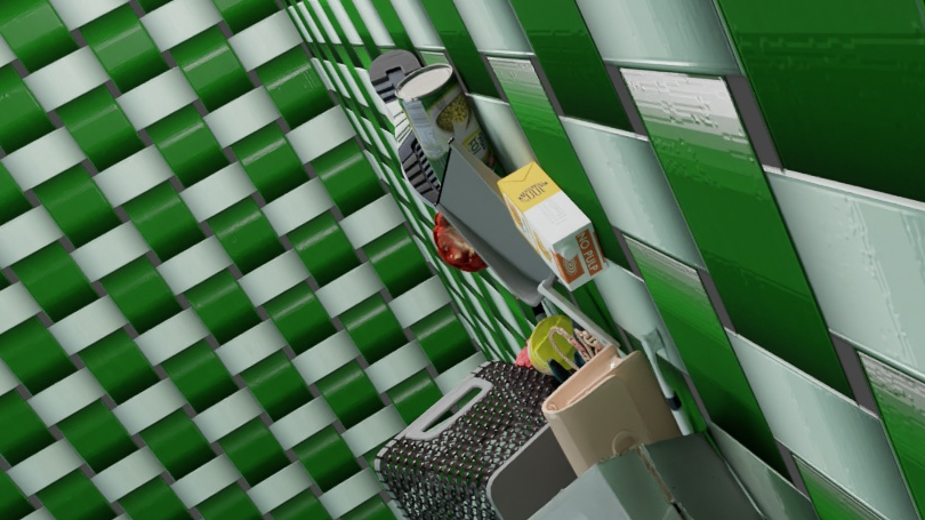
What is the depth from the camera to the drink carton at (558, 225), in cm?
94.8
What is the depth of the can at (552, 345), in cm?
129.2
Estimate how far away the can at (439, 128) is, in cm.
111.4
